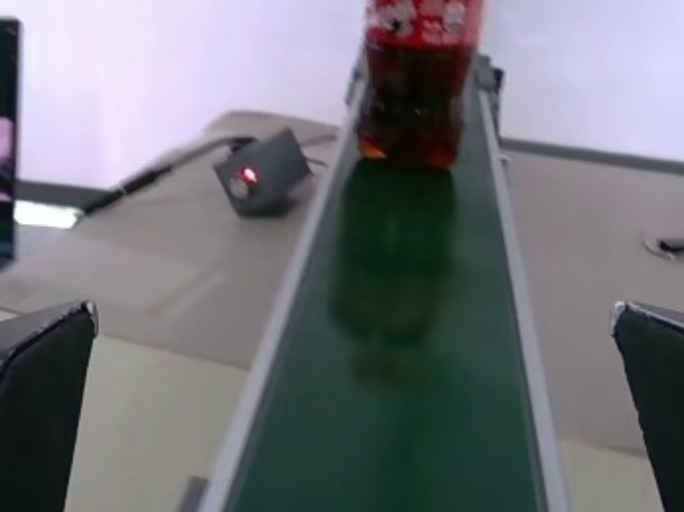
The surface at 418,162 and the bottle at 422,14 sit about 3 inches from each other.
From the look of it, the bottle at 422,14 is 15 inches from the camera.
As the crow flies, the surface at 349,383 to the surface at 20,333 is 7 inches.
